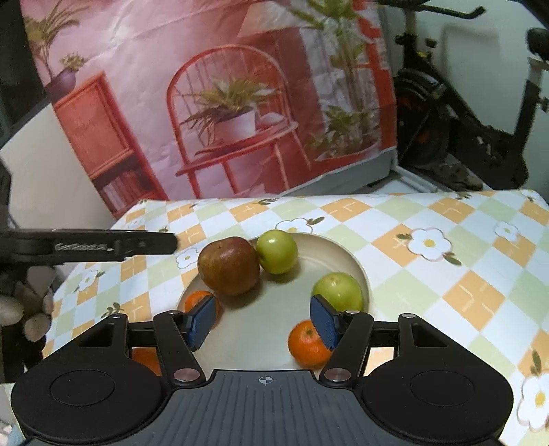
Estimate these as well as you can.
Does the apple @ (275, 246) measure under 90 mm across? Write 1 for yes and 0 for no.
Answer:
1
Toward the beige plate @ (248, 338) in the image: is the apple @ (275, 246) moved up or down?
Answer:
Down
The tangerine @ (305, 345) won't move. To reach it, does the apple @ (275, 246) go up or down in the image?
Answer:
Down
